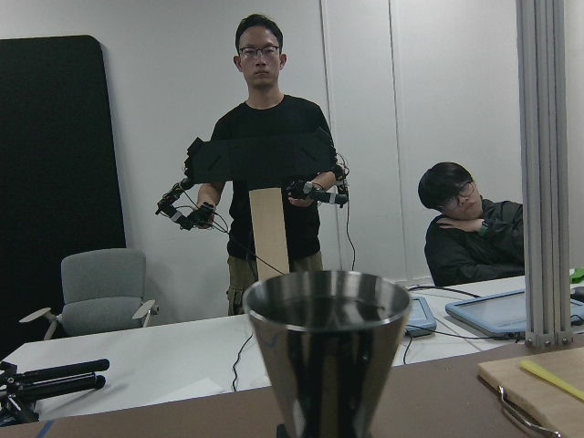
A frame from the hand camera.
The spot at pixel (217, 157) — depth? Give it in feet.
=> 4.0 ft.
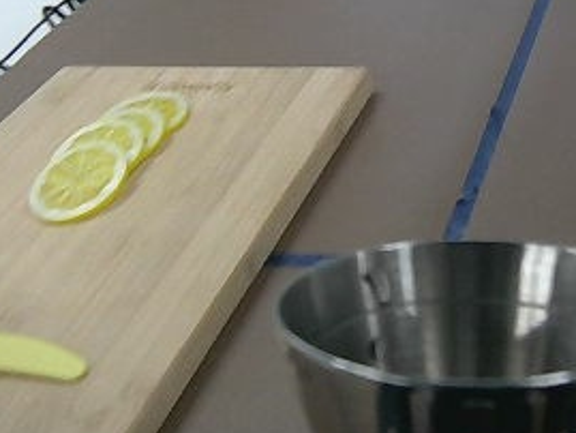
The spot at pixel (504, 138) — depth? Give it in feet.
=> 1.8 ft.
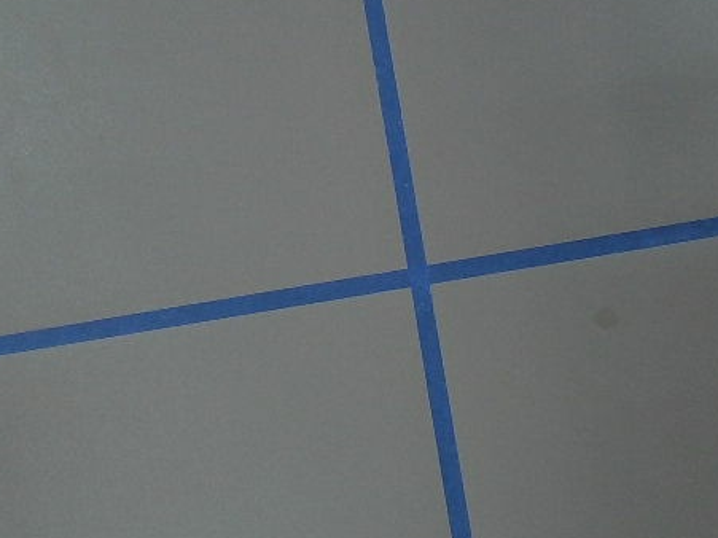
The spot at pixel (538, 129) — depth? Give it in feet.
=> 1.3 ft.
